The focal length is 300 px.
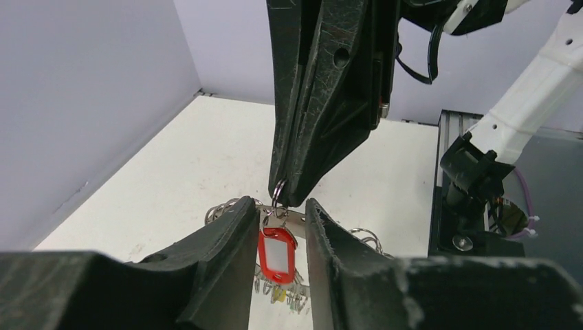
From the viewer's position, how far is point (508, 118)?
397 mm

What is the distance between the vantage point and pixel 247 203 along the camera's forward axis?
0.127m

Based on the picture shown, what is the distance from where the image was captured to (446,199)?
532mm

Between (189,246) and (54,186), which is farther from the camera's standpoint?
(54,186)

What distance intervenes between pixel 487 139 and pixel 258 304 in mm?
415

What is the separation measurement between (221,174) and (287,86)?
540 mm

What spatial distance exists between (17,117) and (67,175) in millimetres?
156

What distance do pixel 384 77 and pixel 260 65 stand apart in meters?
0.726

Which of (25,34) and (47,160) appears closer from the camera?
(25,34)

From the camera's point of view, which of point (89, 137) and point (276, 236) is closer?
point (276, 236)

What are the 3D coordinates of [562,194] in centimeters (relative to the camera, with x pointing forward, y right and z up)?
(53.8, 49.8, -4.7)

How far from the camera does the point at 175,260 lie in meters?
0.069

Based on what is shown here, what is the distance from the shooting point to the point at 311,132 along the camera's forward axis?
0.154 metres

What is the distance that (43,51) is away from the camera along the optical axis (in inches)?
21.99

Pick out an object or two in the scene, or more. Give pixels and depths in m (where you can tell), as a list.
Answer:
- yellow tag (279, 294)
- red tag (277, 251): 0.166 m

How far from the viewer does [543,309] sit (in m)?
0.029

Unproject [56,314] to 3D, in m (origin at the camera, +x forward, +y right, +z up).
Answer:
(0.029, -0.023, -0.015)

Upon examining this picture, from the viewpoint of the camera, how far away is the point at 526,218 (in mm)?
510
